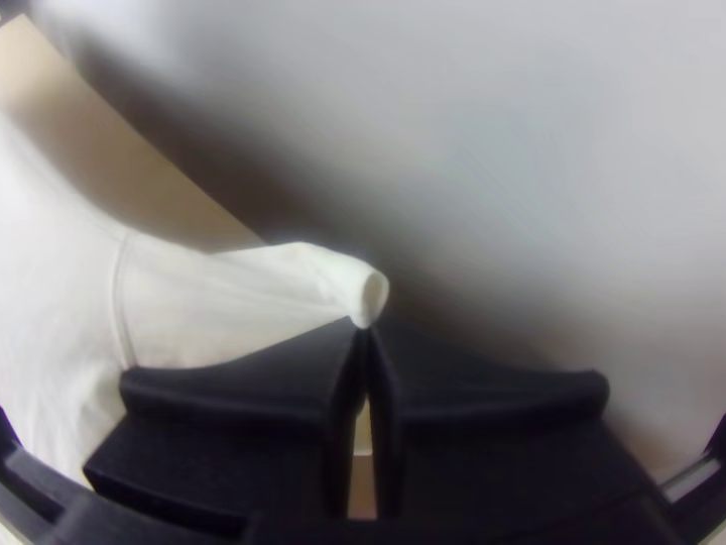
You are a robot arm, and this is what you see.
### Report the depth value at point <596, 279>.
approx. 0.239 m

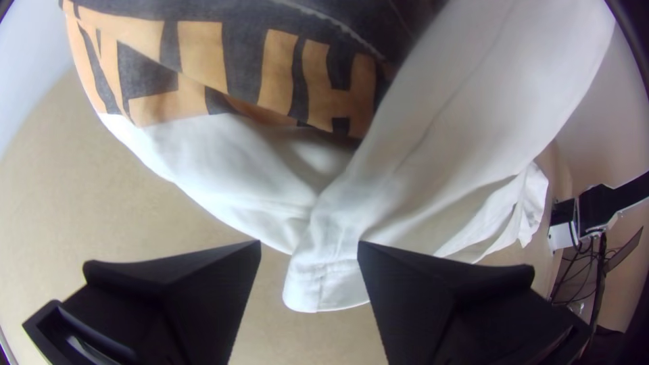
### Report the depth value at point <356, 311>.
approx. 0.155 m

